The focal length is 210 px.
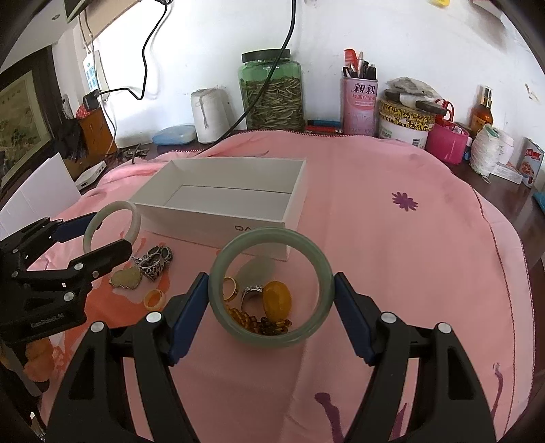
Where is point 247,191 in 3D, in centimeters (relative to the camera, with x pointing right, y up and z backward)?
(-2.8, 3.9, -25.5)

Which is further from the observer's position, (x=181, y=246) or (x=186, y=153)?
(x=186, y=153)

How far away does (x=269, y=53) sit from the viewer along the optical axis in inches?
9.87

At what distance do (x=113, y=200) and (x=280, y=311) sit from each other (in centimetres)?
35.6

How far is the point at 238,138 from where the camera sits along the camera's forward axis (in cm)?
32.8

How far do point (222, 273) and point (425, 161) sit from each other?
321 mm

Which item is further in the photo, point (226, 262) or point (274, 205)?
point (274, 205)

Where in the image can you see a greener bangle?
(270, 288)

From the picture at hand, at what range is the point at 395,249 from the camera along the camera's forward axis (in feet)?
0.549

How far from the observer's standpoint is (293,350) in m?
0.123

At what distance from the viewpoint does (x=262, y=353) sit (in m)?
0.124

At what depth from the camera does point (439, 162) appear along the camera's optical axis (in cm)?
23.5

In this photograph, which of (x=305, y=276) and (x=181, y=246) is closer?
(x=305, y=276)

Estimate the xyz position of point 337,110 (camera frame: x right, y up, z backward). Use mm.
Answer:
(135, 227, -364)

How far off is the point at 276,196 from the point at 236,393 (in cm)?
20.1

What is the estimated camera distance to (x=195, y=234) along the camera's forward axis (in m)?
0.192

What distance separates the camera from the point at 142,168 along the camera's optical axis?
0.335 meters

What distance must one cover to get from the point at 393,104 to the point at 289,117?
0.183 meters
